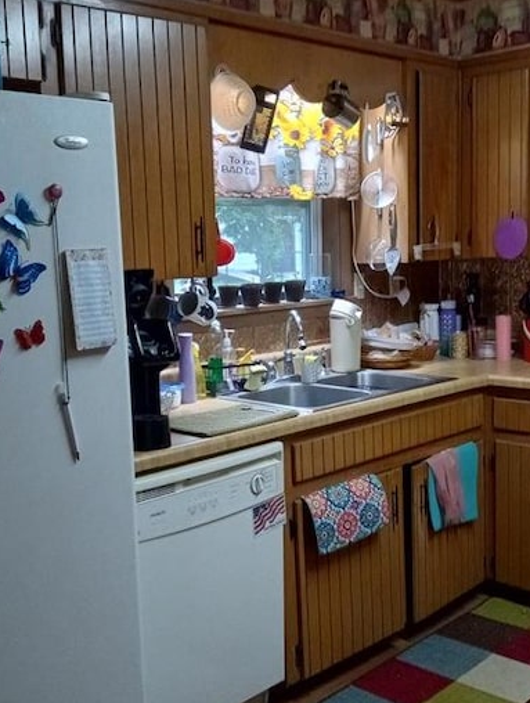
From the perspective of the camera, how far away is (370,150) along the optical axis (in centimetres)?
349

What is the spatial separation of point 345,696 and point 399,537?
559mm

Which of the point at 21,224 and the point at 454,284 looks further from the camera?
the point at 454,284

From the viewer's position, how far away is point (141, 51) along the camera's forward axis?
2542mm

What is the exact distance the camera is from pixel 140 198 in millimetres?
2551

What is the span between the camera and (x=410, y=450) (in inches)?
118

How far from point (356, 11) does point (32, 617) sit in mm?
2604

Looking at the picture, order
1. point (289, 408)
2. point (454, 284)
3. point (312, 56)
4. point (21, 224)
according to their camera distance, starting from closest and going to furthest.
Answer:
point (21, 224), point (289, 408), point (312, 56), point (454, 284)

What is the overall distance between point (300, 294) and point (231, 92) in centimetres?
89

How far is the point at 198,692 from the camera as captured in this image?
2378 mm

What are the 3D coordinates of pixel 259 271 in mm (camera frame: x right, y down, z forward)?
(-22, -315, 3424)

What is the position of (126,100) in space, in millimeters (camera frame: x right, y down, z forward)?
(-400, -726, 2507)

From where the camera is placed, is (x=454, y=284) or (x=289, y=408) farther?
(x=454, y=284)

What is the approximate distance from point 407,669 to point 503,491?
829mm

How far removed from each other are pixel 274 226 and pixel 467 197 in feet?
3.07

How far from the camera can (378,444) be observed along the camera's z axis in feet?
9.38

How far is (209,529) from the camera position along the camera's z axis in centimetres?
236

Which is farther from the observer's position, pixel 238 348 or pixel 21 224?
pixel 238 348

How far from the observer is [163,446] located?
228 cm

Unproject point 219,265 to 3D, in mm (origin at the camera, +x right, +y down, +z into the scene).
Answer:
(-161, -306, 3060)

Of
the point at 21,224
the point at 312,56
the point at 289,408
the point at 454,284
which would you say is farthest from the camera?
the point at 454,284

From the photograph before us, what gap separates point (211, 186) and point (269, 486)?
97 centimetres

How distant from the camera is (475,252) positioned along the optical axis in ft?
12.5
